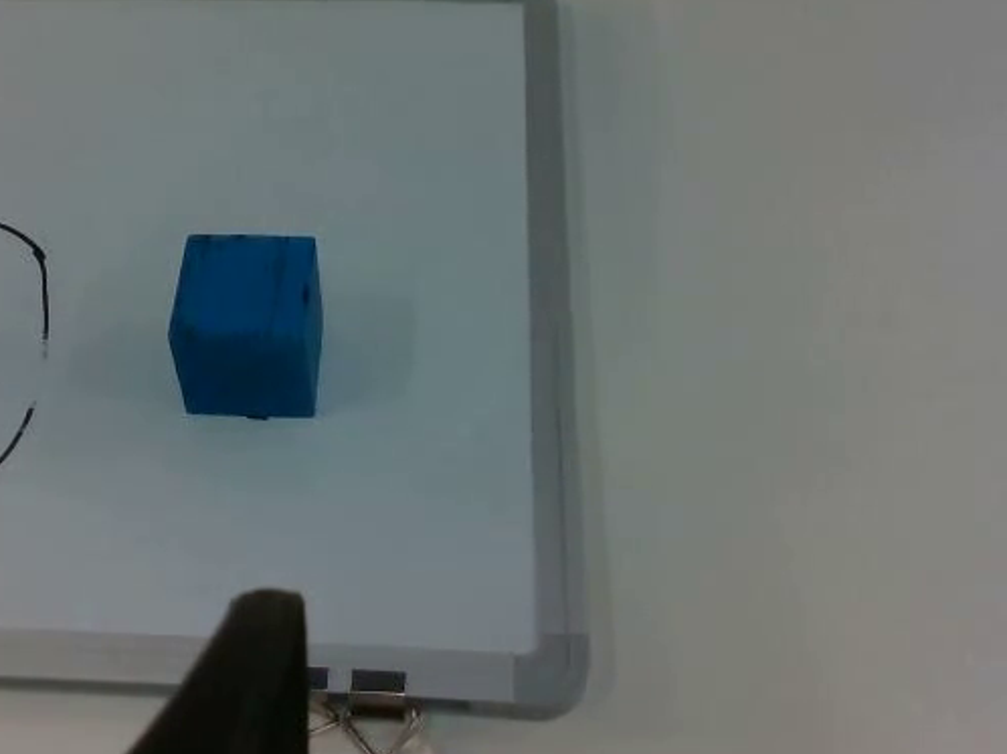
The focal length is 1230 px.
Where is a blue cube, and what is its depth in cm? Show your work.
Location: (245, 332)
Edges: (244, 235), (244, 415)
Size in pixels = 415 − 235 = 180 px
Physical size ≈ 6.8 cm
Distance from the camera = focal length × physical size / size in pixels = 1230 × 6.8 / 180 = 46.5 cm
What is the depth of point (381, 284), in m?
0.51
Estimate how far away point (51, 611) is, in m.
0.42
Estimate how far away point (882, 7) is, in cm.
61.9
